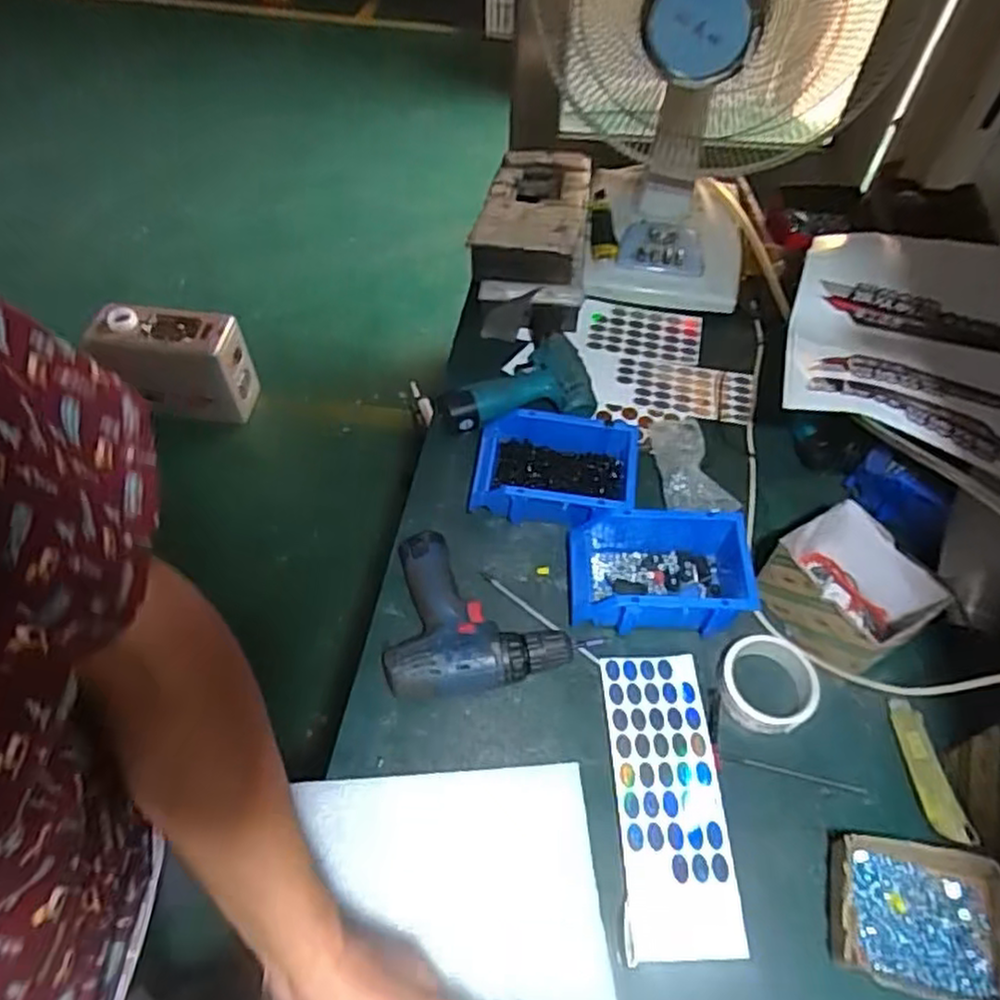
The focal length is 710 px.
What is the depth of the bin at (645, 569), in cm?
76.2
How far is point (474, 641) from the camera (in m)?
0.72
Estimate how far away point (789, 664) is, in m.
0.69
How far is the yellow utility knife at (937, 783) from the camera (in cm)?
66.8
